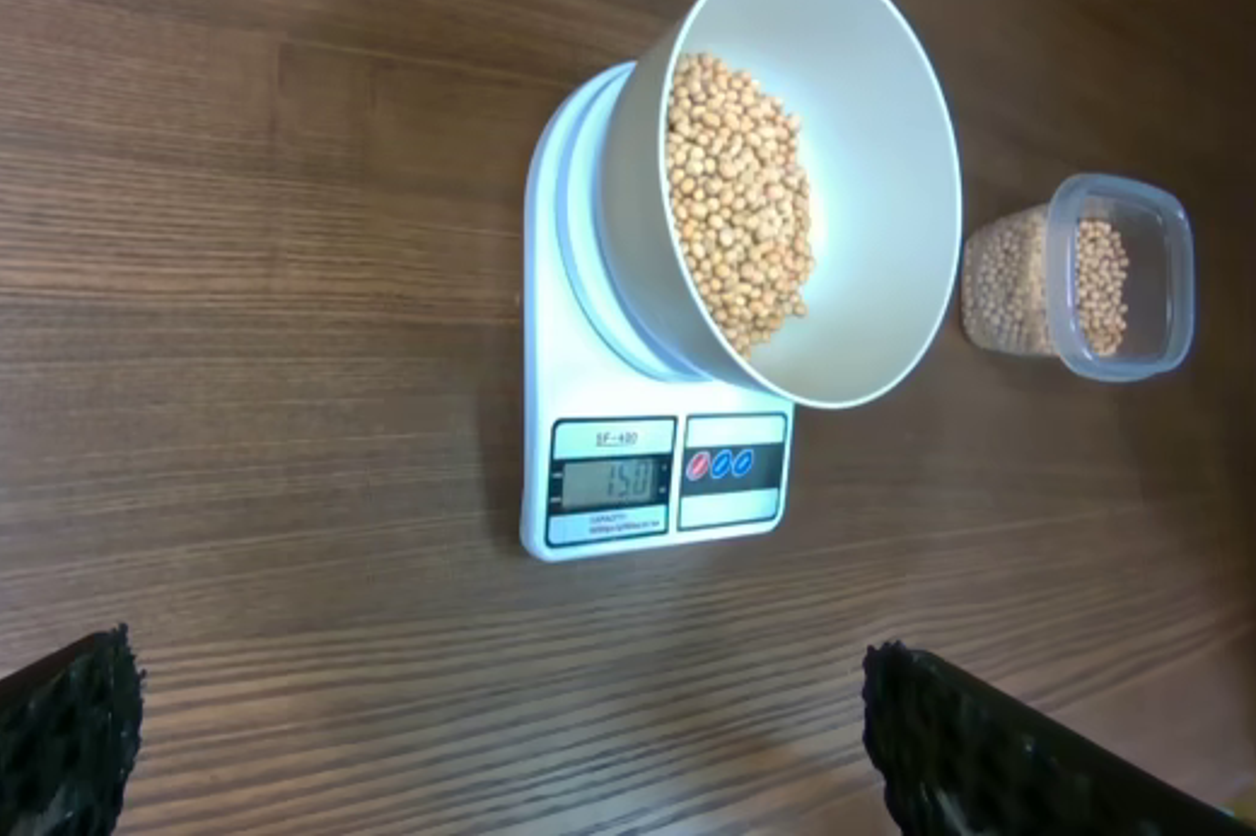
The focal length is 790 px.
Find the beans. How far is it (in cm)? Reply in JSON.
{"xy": [733, 196], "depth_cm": 31.3}
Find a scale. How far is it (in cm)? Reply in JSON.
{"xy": [617, 479], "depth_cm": 34.4}
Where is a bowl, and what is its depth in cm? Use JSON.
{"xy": [880, 184], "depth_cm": 34.7}
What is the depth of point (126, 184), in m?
0.26
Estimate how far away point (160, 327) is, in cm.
26.9
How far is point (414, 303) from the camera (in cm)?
31.5
